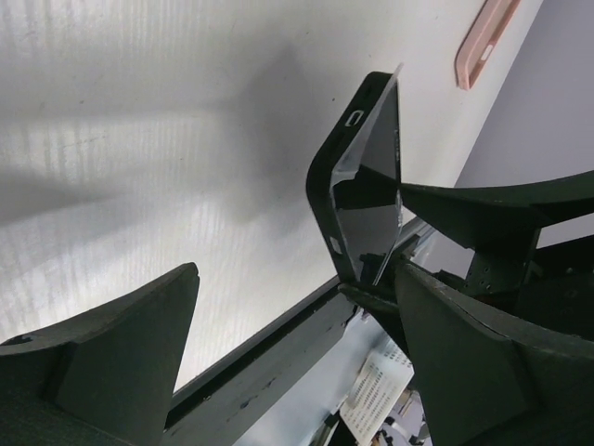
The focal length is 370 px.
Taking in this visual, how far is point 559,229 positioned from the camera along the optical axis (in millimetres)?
682

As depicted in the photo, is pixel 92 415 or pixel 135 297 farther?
pixel 135 297

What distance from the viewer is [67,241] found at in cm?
13.4

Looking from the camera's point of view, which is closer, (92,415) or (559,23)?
(92,415)

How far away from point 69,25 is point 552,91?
75.0 cm

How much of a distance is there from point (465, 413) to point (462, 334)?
0.062 feet

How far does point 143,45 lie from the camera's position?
0.397ft

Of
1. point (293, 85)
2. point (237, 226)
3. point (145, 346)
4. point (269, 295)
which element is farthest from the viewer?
point (269, 295)

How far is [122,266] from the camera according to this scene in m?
0.160

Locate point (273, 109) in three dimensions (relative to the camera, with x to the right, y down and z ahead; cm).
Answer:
(-1.4, -6.2, 18.9)

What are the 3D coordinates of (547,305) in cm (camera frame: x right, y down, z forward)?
(12.6, 3.9, 18.4)

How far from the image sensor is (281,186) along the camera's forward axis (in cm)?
23.0

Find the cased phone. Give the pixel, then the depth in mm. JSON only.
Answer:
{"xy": [367, 177], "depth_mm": 173}

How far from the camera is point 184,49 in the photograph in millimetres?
133

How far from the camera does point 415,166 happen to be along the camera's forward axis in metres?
0.446

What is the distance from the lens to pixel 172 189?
6.35 inches

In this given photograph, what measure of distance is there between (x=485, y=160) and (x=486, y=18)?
41.1 cm

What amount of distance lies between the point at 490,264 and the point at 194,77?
0.210 meters
